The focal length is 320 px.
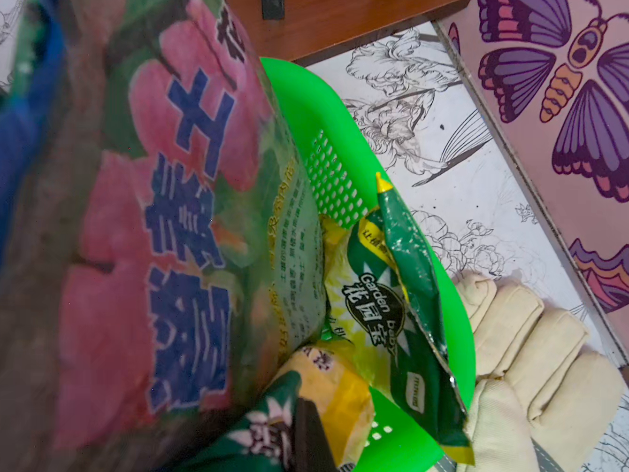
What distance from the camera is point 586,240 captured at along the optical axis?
34.9 cm

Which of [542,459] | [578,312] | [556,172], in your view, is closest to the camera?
[542,459]

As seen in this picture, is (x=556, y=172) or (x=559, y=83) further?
(x=556, y=172)

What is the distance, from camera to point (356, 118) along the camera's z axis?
1.141ft

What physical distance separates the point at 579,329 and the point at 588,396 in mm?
47

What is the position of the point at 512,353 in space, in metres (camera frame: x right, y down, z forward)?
(0.160, 0.089, 0.268)

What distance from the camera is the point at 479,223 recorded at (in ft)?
1.04

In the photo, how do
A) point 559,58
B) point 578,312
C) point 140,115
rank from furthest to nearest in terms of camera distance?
1. point 559,58
2. point 578,312
3. point 140,115

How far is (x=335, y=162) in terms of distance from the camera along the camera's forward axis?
23.1 cm

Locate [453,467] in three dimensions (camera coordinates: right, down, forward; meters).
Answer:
(0.102, 0.160, 0.241)

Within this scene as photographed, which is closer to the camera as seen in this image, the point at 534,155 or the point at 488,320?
the point at 488,320

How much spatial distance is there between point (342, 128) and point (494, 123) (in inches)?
11.47

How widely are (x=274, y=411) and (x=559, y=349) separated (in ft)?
0.93

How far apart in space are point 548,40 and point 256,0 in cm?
31.3

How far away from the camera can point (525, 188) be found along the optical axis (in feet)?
1.29

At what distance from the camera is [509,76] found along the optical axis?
38.7cm

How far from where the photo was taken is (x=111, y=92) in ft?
0.19

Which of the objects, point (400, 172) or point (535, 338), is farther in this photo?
point (400, 172)

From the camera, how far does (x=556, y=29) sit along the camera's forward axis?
32.5cm

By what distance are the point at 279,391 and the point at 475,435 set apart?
0.22 m

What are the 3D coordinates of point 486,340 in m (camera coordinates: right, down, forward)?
(0.139, 0.080, 0.268)

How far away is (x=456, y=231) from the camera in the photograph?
31.3 centimetres

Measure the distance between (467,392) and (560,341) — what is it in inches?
5.90
